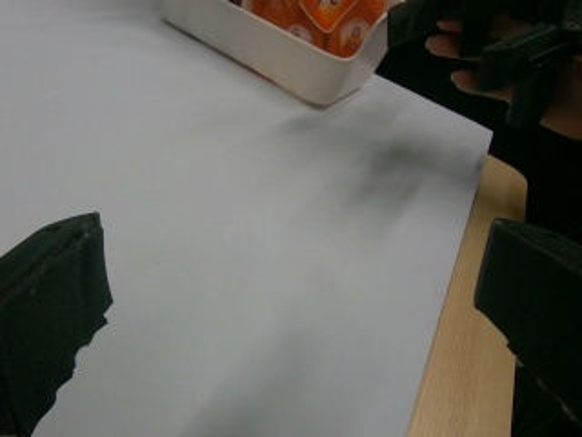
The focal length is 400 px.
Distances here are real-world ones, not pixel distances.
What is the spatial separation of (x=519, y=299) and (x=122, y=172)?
0.673 feet

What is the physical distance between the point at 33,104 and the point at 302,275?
0.663ft

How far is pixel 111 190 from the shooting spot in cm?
21.0

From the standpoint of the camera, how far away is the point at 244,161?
0.273 m

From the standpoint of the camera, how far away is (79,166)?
0.213 m

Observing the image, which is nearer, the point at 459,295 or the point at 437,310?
the point at 437,310

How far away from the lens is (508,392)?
0.233m

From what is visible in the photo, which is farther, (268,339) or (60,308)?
(268,339)

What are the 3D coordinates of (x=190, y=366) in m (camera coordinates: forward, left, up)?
(0.156, 0.041, -0.060)

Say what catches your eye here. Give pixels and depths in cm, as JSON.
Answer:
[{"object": "white tray", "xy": [297, 64], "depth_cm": 35.5}]

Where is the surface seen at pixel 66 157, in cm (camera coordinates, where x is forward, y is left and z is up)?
(21.5, 12.9, 3.5)

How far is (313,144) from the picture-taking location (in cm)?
32.4

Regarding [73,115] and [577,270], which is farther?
[73,115]

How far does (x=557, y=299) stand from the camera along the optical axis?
0.248 feet

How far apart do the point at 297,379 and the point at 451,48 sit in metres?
0.264

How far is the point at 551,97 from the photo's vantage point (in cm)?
31.2

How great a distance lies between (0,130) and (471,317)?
1.025 feet

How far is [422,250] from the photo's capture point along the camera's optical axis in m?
0.271
